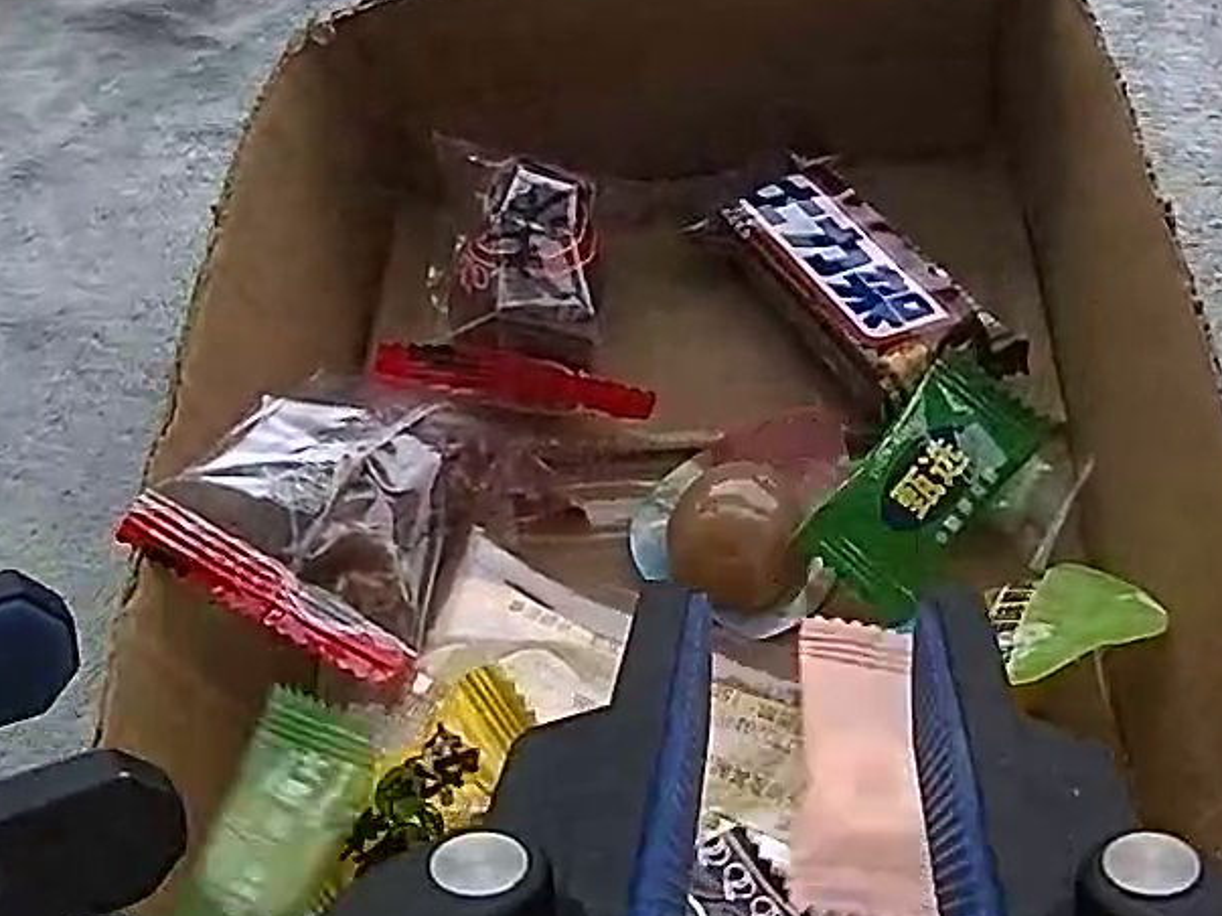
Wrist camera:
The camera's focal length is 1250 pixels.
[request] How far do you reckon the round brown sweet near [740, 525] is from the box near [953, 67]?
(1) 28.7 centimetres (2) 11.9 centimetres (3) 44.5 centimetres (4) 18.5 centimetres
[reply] (2) 11.9 centimetres
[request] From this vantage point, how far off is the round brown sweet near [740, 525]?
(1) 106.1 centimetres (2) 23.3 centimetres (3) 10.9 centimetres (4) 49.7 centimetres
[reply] (2) 23.3 centimetres
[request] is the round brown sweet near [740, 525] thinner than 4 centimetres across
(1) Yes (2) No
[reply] (1) Yes
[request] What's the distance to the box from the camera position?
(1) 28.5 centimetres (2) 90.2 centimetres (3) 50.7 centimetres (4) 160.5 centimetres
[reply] (1) 28.5 centimetres
